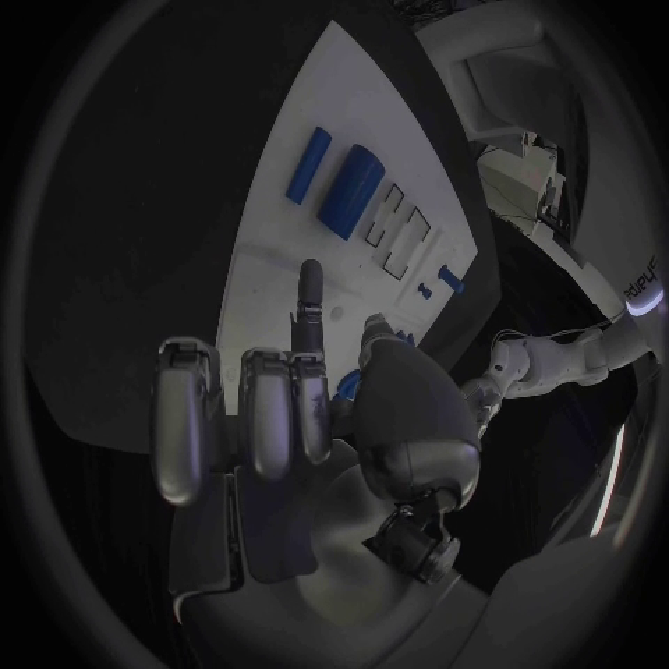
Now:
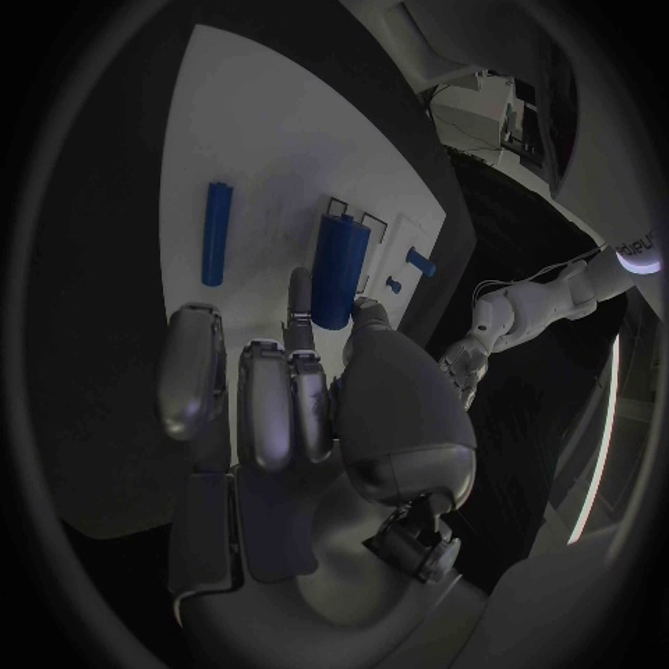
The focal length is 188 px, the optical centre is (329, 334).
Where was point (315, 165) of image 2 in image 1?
[386, 156]
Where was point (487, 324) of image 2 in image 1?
[503, 364]
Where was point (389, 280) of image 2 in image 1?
[421, 286]
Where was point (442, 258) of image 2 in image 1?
[468, 295]
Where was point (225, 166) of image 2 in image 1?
[327, 123]
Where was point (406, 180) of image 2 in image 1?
[449, 202]
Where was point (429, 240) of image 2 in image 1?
[461, 266]
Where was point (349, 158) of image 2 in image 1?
[410, 163]
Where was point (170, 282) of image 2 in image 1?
[258, 184]
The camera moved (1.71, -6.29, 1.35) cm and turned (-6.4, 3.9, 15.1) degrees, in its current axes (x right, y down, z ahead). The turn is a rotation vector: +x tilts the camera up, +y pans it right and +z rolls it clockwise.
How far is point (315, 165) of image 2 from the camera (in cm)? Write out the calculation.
Match in image 1: (386, 156)
Lens distortion: too large to triangulate
Depth ≈ 12.3 cm
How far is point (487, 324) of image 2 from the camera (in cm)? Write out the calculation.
Match in image 1: (503, 364)
Lens distortion: too large to triangulate
Depth ≈ 35.4 cm
